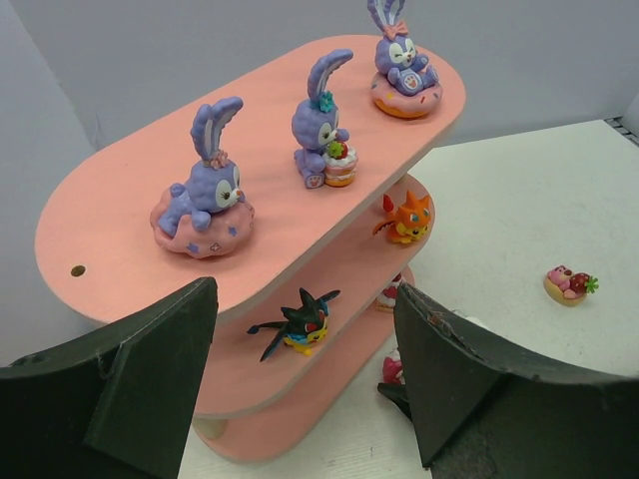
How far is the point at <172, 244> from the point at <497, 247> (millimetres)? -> 611 mm
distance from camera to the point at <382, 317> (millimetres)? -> I'd estimate 577 mm.
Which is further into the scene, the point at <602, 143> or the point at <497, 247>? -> The point at <602, 143>, it's more distant.
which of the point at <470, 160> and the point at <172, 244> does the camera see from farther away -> That's the point at <470, 160>.
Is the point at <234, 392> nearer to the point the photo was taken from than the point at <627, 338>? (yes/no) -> yes
